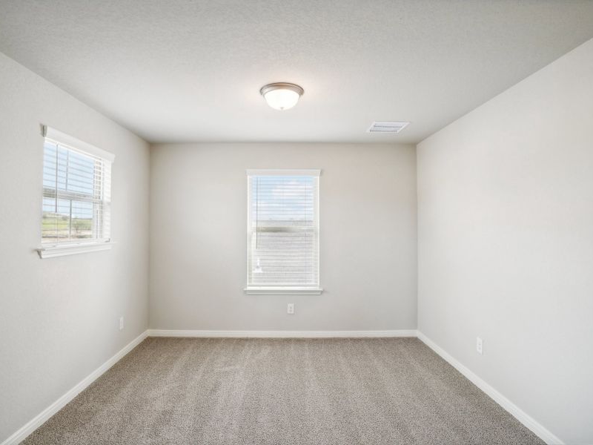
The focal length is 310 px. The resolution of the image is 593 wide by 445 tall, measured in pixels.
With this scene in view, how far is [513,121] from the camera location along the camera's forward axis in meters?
2.48

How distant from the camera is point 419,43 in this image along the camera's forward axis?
1.87 metres

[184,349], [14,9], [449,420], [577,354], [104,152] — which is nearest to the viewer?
[14,9]

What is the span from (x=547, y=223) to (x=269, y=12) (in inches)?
86.3

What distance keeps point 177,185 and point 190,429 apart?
2782 millimetres

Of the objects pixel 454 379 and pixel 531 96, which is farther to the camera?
pixel 454 379

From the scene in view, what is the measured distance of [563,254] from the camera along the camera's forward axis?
2064 mm

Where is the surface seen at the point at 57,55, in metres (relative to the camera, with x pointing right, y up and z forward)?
(-1.51, 1.05, 1.91)

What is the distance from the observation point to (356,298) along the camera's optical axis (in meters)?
4.11

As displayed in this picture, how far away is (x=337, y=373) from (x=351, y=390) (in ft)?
1.06

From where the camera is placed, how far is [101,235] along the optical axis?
304 centimetres

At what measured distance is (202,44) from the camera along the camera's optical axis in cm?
181

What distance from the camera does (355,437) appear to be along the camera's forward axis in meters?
2.14

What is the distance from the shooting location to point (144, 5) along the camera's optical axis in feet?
4.89

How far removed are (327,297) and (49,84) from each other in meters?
3.52

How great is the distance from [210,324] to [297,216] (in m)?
1.80

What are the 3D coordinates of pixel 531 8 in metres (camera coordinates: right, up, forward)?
(1.15, 1.05, 1.60)

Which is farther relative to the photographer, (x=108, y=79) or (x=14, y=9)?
(x=108, y=79)

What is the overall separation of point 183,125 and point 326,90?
1.66 m

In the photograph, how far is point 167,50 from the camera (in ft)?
6.12

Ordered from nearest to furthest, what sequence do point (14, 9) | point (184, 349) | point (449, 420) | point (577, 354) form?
point (14, 9) < point (577, 354) < point (449, 420) < point (184, 349)

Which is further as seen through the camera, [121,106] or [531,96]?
[121,106]

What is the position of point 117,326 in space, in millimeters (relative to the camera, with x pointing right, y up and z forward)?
(-1901, -1103, 3231)
